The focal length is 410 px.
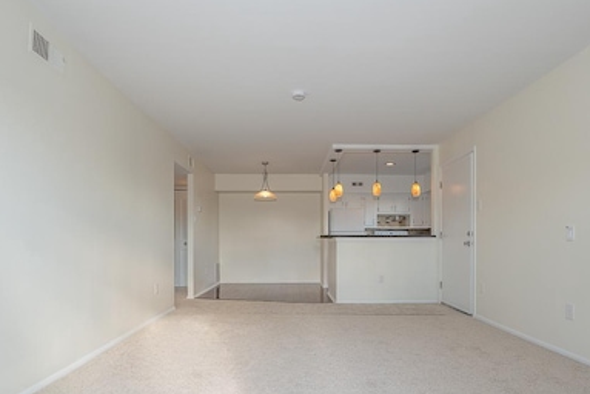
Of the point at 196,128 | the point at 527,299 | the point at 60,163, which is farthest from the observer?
the point at 196,128

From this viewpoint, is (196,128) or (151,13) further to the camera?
(196,128)

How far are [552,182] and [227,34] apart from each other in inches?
112

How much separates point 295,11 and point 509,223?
295 centimetres

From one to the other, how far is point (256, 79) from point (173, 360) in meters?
2.48

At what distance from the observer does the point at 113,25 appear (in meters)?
2.91

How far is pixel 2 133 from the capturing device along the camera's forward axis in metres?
2.33

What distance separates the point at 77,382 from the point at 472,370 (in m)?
2.71

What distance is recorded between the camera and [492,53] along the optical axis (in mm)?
3260

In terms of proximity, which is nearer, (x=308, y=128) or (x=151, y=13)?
(x=151, y=13)

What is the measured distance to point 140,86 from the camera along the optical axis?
396 centimetres

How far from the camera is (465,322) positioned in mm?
4458

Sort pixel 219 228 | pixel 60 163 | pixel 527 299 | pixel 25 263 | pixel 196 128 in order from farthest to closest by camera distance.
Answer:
1. pixel 219 228
2. pixel 196 128
3. pixel 527 299
4. pixel 60 163
5. pixel 25 263

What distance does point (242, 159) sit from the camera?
7314mm

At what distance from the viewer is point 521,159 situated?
396 cm

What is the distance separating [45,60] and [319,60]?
1.92m

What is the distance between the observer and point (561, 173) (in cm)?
334

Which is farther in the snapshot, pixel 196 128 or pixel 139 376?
pixel 196 128

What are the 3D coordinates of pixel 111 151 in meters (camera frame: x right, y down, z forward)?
(-1.63, -0.38, 3.77)

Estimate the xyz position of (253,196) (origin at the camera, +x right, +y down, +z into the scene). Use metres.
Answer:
(-0.94, 0.03, 9.48)

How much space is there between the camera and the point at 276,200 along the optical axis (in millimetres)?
9492

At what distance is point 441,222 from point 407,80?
291cm

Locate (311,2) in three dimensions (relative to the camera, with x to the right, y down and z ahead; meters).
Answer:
(0.11, -1.16, 2.64)
